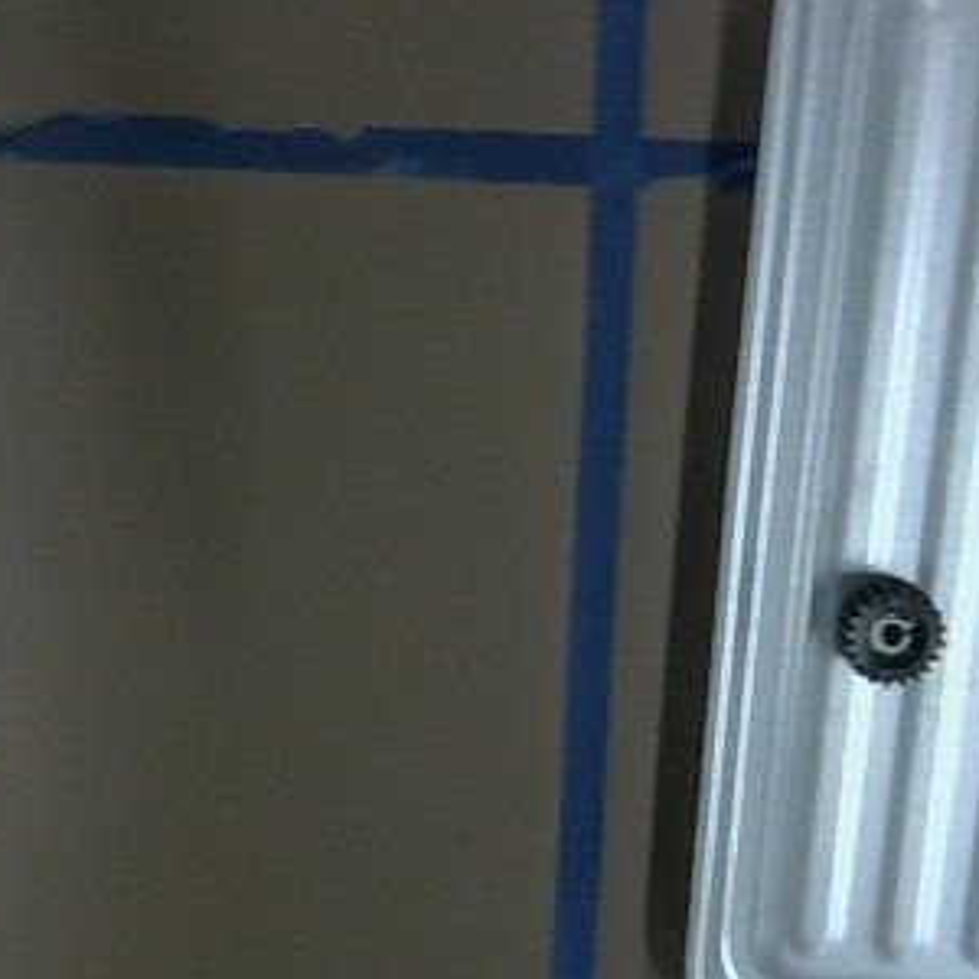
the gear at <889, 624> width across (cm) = 2.2
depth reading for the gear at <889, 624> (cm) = 31.9
